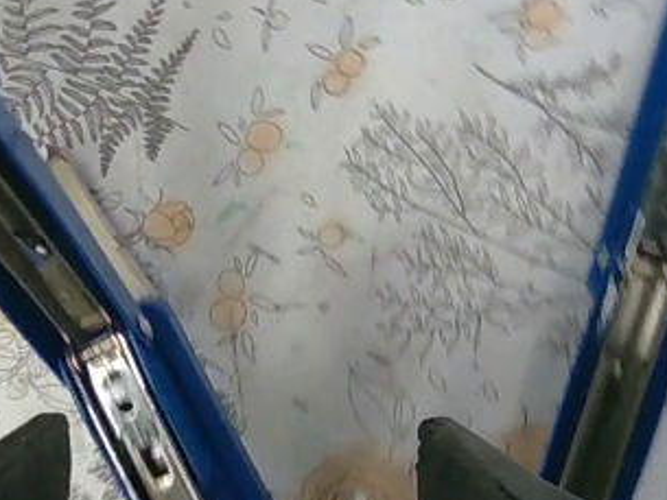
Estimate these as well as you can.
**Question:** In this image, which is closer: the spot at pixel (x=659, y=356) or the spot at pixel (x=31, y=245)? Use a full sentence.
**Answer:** Looking at the spot at pixel (x=659, y=356) and the spot at pixel (x=31, y=245), the camera sits closer to the spot at pixel (x=31, y=245).

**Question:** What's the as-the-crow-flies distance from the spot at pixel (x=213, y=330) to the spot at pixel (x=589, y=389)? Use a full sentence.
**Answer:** A straight line from the spot at pixel (x=213, y=330) to the spot at pixel (x=589, y=389) would be 0.118m long.

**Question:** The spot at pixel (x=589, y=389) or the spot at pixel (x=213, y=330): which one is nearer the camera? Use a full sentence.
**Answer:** The nearer to the camera, of the spot at pixel (x=589, y=389) and the spot at pixel (x=213, y=330), is the spot at pixel (x=589, y=389).

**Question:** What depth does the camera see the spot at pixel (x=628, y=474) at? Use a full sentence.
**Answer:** Relative to the camera, the spot at pixel (x=628, y=474) sits at a depth of 0.216m.

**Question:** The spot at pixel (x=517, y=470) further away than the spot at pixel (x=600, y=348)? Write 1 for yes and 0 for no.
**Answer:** 0

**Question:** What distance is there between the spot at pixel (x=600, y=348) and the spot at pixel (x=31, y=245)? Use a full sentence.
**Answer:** The spot at pixel (x=600, y=348) and the spot at pixel (x=31, y=245) sit about 0.144m from each other.

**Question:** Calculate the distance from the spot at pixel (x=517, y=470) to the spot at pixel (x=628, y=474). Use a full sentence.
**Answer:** A string stretched from the spot at pixel (x=517, y=470) to the spot at pixel (x=628, y=474) would measure 0.114m.

